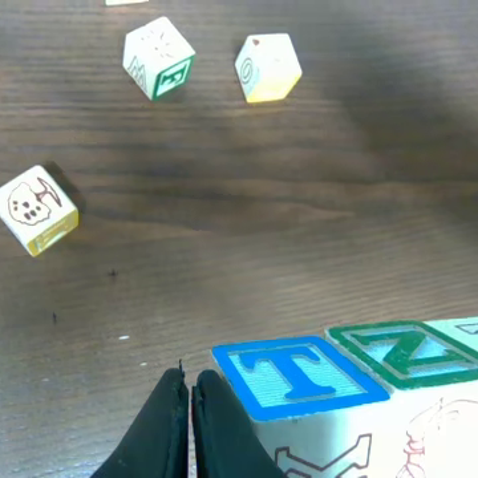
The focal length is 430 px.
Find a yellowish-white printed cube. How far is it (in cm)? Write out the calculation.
Location: (268, 71)
Edge pixels: (257, 35), (278, 99)
Size in pixels = sqrt((278 - 257)**2 + (99 - 35)**2) = 67 px
Actual size ~ 4.3 cm
Depth = focal length * actual size / size in pixels = 430 * 4.3 / 67 = 27.6 cm
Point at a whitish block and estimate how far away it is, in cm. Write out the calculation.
Location: (36, 210)
Edge pixels: (13, 180), (57, 238)
Size in pixels = sqrt((57 - 13)**2 + (238 - 180)**2) = 73 px
Actual size ~ 3.6 cm
Depth = focal length * actual size / size in pixels = 430 * 3.6 / 73 = 21.2 cm
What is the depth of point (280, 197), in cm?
27.6
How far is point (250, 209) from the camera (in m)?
0.269
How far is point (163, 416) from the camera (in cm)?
7.1
